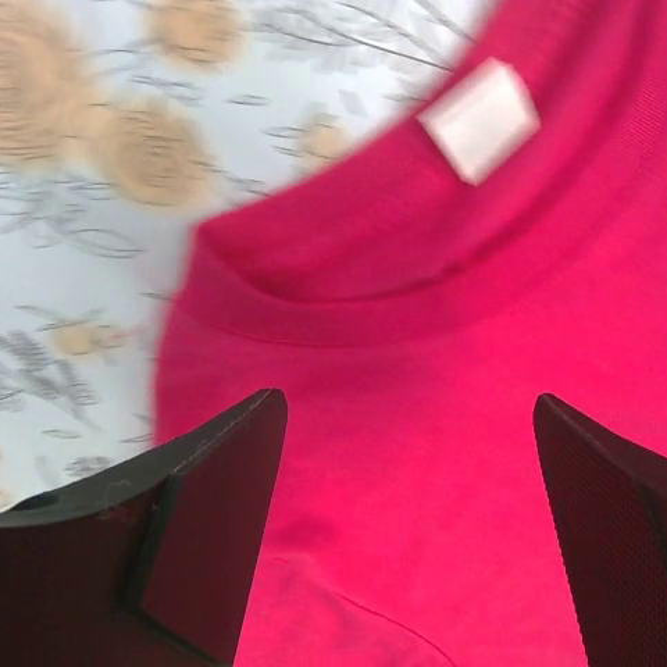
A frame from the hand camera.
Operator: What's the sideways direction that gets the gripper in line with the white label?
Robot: right
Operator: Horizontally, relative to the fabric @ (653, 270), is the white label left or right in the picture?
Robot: left
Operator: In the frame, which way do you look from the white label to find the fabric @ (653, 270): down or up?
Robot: down
